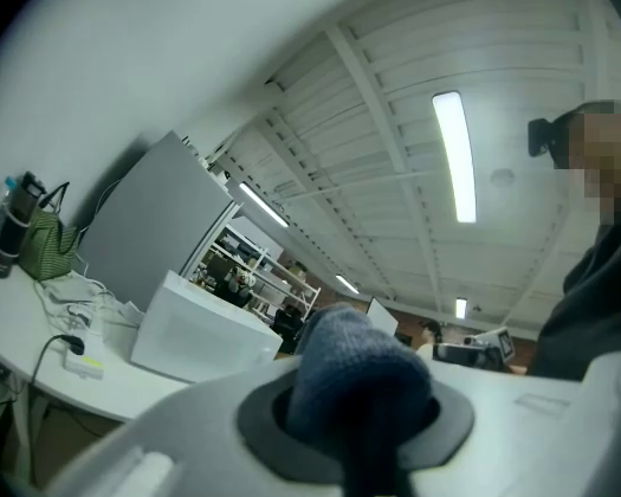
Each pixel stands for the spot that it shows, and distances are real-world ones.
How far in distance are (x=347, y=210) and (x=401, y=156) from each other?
1.499 metres

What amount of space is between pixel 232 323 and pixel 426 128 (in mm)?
1947

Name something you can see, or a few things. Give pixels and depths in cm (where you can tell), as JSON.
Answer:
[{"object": "cloth", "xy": [354, 382]}, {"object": "microwave", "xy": [200, 329], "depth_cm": 46.5}]

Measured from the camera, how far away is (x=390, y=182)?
6.487 ft

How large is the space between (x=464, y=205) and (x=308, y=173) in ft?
7.054

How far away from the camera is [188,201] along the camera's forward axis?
0.833 metres

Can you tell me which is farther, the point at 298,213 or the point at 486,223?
the point at 298,213

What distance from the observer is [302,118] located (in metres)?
1.889

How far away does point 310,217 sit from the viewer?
3.765m

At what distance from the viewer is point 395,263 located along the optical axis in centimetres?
357.5

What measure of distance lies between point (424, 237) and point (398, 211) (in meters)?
0.522

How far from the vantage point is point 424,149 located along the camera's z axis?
1402 mm

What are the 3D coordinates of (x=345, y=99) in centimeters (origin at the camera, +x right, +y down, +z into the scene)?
(28.2, -144.3, 144.3)

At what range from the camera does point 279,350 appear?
2.673m

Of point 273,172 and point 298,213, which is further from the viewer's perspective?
point 298,213

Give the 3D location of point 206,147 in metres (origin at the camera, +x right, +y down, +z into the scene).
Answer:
(-0.864, -0.821, 1.306)

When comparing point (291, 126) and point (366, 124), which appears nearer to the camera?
point (366, 124)

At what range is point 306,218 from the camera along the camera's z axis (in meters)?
3.876
